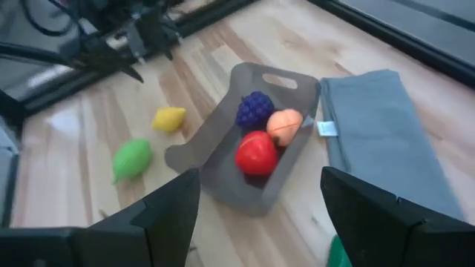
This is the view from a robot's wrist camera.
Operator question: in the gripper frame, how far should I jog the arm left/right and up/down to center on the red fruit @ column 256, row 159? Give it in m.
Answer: Right by 0.012 m, then down by 0.080 m.
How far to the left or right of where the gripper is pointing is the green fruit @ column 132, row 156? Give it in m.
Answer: Left by 0.171 m.
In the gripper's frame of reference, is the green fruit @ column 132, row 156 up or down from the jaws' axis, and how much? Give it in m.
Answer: Down by 0.104 m.
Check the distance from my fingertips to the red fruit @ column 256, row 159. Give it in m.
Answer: 0.195 m.
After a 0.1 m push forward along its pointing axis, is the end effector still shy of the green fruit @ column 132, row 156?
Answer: Yep.
